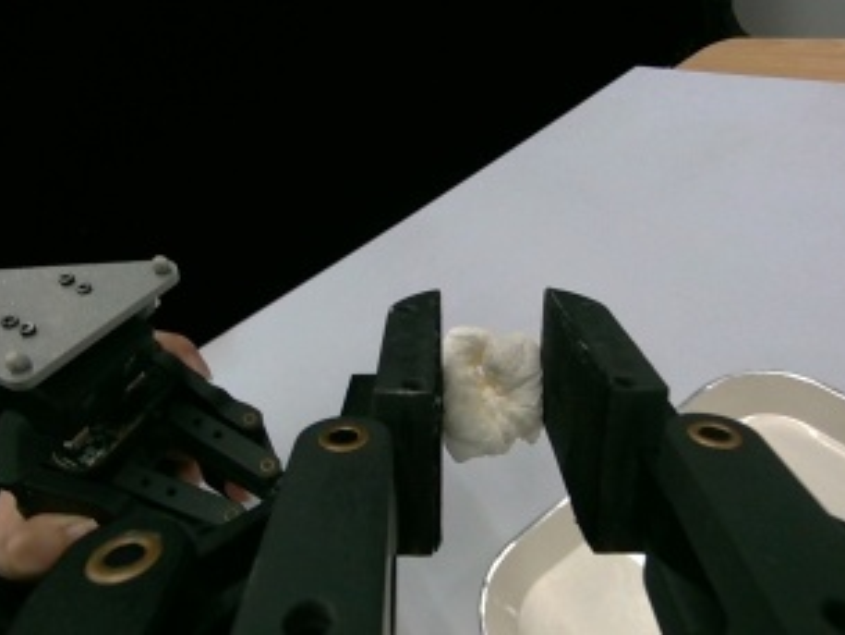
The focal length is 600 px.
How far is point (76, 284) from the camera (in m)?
0.189
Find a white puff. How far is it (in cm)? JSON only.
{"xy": [488, 361], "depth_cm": 9.4}
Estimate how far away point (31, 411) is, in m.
0.191
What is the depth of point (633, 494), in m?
0.076
